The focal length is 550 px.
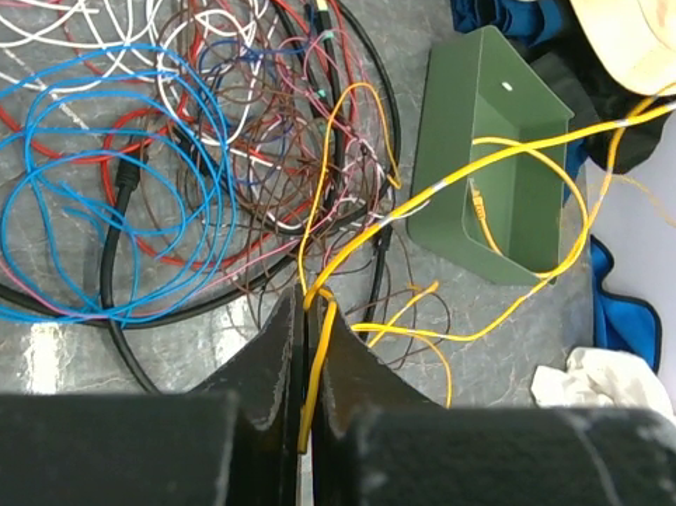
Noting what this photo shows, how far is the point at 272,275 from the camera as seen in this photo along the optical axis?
14.49 inches

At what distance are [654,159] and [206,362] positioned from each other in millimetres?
711

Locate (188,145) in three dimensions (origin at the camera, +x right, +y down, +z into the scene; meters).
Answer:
(-0.088, -0.064, 0.319)

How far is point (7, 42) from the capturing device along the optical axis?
10.38 inches

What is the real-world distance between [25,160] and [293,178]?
0.176 metres

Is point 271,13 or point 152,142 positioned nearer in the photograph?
point 152,142

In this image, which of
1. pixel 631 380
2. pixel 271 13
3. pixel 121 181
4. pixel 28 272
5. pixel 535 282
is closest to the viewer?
pixel 28 272

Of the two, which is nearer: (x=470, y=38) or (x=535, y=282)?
(x=470, y=38)

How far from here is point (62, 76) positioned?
0.282m

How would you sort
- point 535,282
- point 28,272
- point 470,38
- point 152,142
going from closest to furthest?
point 28,272
point 152,142
point 470,38
point 535,282

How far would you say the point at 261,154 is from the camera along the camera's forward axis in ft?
1.222

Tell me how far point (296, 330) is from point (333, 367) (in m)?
0.020

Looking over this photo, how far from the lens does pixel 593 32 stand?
1.962 ft

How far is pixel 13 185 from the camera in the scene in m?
0.264

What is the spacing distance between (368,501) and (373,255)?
0.425 m

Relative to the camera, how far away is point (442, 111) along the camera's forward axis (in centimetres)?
49.5

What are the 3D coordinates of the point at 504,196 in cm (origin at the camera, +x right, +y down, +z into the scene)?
(18.4, -6.3, 61.6)

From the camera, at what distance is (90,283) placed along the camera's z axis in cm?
29.0

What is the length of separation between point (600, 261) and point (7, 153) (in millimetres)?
762

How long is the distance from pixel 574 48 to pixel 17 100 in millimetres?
602

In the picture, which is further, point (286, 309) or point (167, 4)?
point (167, 4)

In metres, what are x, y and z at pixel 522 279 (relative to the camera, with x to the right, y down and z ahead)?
(0.182, 0.026, 0.552)

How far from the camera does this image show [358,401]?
0.076 meters
